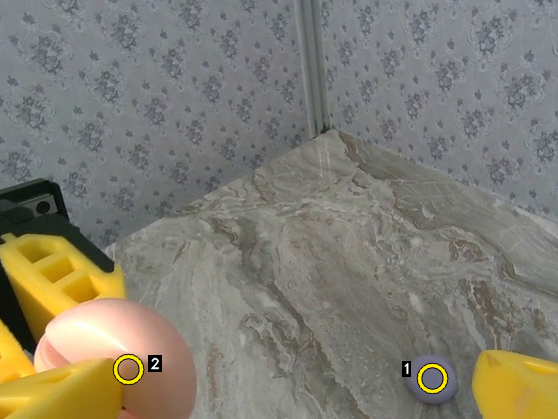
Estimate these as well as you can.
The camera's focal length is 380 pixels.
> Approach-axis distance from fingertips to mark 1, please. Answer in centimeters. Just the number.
21.1
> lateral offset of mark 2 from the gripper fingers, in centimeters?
left 4.4
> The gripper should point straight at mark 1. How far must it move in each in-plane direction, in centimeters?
right 14.2, down 22.8
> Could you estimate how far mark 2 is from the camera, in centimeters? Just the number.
9.6
